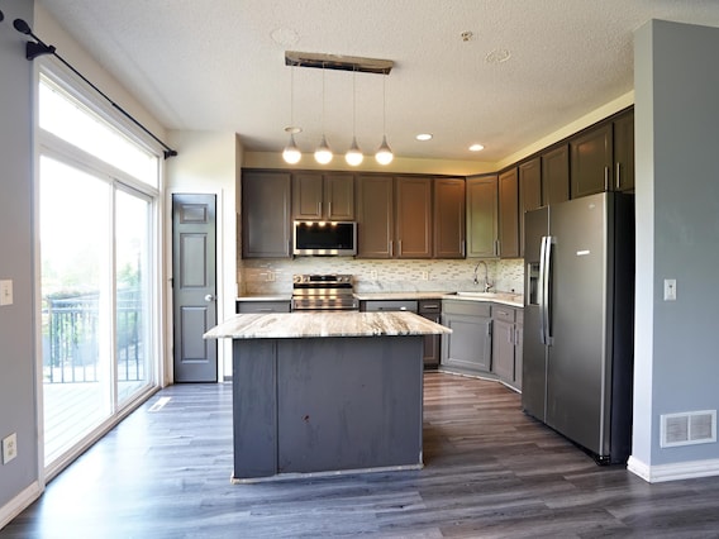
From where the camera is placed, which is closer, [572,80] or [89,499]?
[89,499]

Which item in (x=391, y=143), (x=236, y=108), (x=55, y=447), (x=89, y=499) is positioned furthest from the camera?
(x=391, y=143)

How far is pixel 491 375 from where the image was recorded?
410 cm

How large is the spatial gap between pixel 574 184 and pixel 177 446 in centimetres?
389

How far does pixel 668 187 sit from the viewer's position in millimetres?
2200

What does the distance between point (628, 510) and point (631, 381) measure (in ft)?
2.64

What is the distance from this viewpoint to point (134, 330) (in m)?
3.54

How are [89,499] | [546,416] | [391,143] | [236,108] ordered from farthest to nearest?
[391,143], [236,108], [546,416], [89,499]

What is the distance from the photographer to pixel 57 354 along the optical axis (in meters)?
2.52

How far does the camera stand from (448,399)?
140 inches

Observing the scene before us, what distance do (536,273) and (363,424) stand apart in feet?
6.08

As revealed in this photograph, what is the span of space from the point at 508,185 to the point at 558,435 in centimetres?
276

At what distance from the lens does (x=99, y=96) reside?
2.68m

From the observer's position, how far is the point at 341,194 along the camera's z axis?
180 inches

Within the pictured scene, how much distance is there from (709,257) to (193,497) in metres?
3.32

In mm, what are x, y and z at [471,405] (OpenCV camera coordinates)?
(1026, 1246, 3389)

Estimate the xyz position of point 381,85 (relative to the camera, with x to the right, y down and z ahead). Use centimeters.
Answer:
(18, -146, 295)

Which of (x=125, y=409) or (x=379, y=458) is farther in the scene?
(x=125, y=409)

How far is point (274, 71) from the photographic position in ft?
9.06

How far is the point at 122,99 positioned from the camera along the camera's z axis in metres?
3.01

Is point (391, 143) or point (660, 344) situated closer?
point (660, 344)

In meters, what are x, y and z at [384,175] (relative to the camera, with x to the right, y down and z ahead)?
(0.31, -1.18, 4.66)

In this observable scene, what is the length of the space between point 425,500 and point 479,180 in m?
3.80
